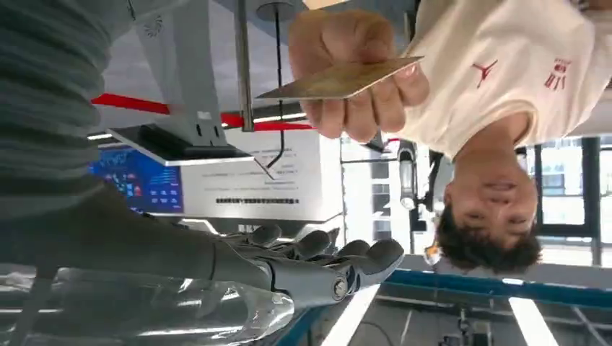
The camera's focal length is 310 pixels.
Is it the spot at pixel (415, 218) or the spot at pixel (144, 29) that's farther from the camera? the spot at pixel (415, 218)
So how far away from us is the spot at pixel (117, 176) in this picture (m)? about 7.20 metres
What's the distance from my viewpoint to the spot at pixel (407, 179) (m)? about 1.90 metres
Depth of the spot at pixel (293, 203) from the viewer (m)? about 6.02 metres
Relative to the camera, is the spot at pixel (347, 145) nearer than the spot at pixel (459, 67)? no
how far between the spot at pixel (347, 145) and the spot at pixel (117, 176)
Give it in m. about 5.33 metres
